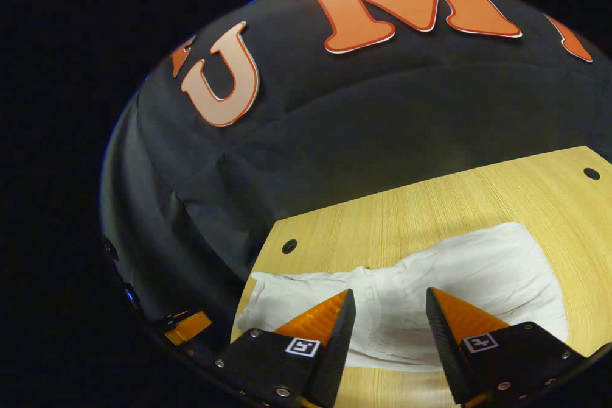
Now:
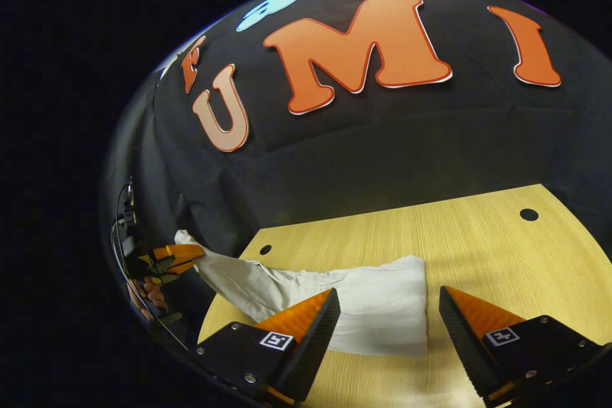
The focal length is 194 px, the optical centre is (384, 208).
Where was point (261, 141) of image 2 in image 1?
[276, 99]
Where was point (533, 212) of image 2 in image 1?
[594, 171]
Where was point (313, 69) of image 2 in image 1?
[365, 6]
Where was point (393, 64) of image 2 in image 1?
[464, 13]
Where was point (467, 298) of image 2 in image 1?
on the gripper
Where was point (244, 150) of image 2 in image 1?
[251, 116]
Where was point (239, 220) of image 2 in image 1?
[249, 214]
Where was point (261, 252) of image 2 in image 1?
[284, 250]
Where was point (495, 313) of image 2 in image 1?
on the gripper
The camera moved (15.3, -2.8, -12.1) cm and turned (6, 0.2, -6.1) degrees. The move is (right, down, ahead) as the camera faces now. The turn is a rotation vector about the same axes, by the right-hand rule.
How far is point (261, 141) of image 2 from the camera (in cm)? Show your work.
In image 1: (276, 99)
Lens distortion: too large to triangulate
Depth ≈ 42.6 cm
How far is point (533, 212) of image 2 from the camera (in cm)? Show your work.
In image 1: (594, 171)
Lens distortion: too large to triangulate
Depth ≈ 40.3 cm
